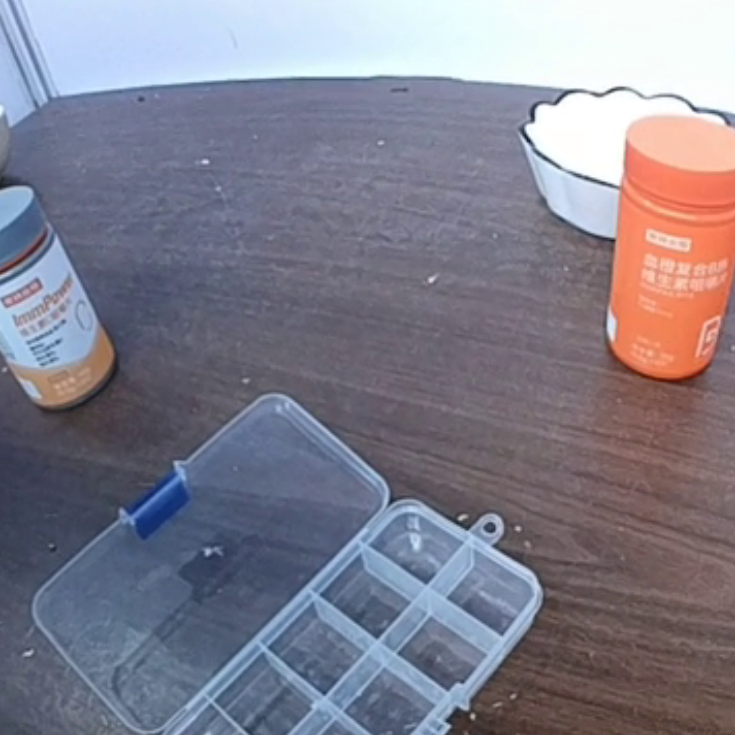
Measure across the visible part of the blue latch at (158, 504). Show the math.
Real size ≈ 2.5 cm
Edge pixels: (133, 526), (184, 483)
Size in the image = √((184 − 133)² + (526 − 483)²) = 67 px
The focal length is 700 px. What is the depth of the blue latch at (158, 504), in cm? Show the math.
Distance = focal length × real size ÷ size in the image = 700 × 2.5 ÷ 67 = 26.1 cm
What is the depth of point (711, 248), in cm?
23.2
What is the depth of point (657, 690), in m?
0.21
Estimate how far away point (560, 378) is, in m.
0.30
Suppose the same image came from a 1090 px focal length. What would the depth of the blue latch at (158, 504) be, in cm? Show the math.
Distance = focal length × real size ÷ size in the image = 1090 × 2.5 ÷ 67 = 40.7 cm
